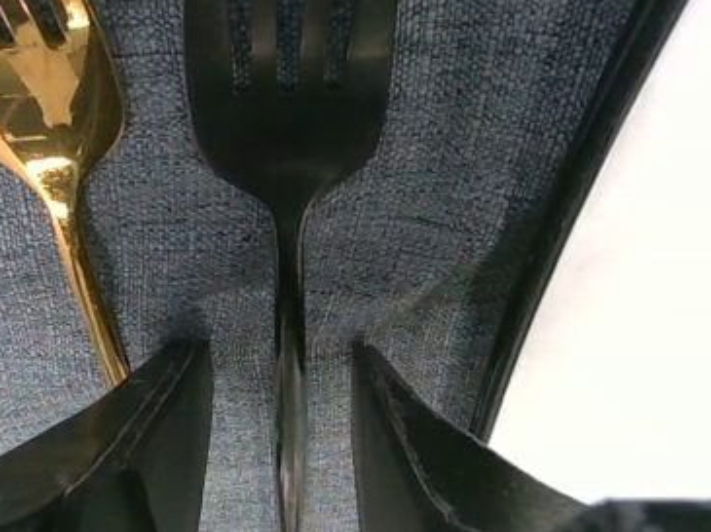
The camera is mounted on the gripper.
* **camera depth of the surface at (390, 26) (centimetres):** 9.3
* **further back: the surface at (632, 180) or the surface at (616, 303):** surface at (616, 303)
* **the surface at (265, 168) depth value (centimetres):** 10.9
* **camera-to-surface at (96, 451) distance (centimetres):** 8.6
